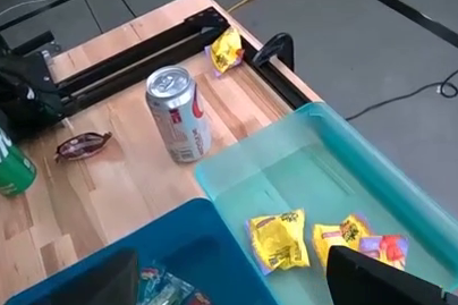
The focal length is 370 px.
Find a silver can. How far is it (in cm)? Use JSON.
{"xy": [171, 94], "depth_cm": 42.6}
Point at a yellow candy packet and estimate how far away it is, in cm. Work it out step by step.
Pixel: (276, 231)
Edges: (274, 216), (284, 269)
Size in the image = sqrt((284 - 274)^2 + (269 - 216)^2) = 54 px
Actual size: about 6.2 cm
Distance from the camera = focal length * actual size / size in the image = 370 * 6.2 / 54 = 42.5 cm
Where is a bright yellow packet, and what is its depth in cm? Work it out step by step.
Pixel: (225, 51)
Edges: (211, 59), (240, 41)
Size in the image = sqrt((240 - 211)^2 + (59 - 41)^2) = 34 px
Actual size: about 5.5 cm
Distance from the camera = focal length * actual size / size in the image = 370 * 5.5 / 34 = 59.9 cm
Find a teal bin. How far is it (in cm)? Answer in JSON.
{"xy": [305, 164], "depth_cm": 48.5}
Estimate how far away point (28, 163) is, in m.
0.544
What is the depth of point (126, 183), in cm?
52.6
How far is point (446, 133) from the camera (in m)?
1.467
